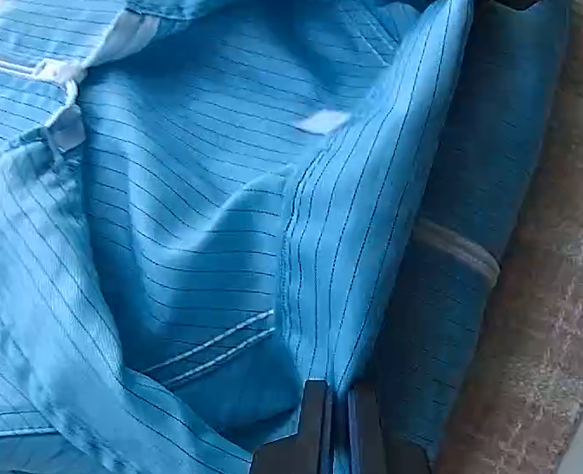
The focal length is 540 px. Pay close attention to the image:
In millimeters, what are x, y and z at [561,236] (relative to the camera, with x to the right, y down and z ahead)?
(96, -1, 174)

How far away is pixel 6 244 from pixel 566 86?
21.6 cm

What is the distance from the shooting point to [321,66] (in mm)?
183

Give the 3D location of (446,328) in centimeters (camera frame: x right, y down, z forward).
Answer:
(4.6, 2.8, 15.4)

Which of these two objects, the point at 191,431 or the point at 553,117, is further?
the point at 553,117

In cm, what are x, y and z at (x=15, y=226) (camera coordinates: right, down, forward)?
(-8.9, -0.4, 15.5)

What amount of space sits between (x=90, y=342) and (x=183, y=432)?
35 millimetres

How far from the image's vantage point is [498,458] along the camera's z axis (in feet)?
0.510

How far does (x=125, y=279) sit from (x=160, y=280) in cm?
1.3

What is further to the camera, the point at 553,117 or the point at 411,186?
the point at 553,117

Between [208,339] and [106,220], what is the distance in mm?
49

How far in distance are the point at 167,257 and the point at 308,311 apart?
0.044 meters

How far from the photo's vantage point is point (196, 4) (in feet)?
0.587

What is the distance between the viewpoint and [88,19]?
196 millimetres

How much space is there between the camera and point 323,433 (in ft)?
0.346

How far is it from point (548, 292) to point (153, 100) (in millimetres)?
154

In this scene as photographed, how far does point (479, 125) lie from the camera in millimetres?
167

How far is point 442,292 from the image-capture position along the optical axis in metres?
0.155

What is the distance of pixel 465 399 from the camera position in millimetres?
165

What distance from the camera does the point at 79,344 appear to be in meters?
0.137
